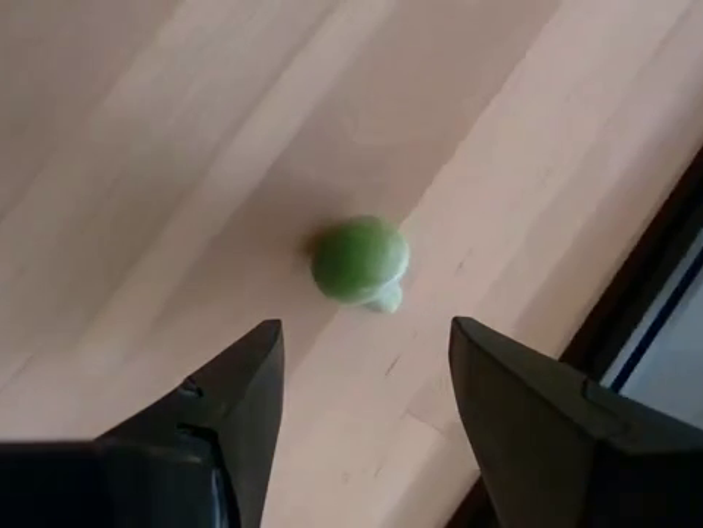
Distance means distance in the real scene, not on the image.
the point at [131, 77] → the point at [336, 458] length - 135 mm
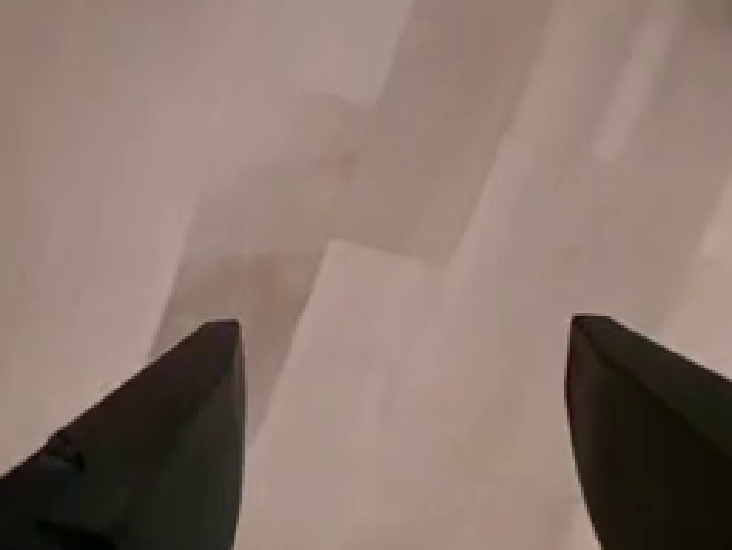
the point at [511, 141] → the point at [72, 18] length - 152 mm
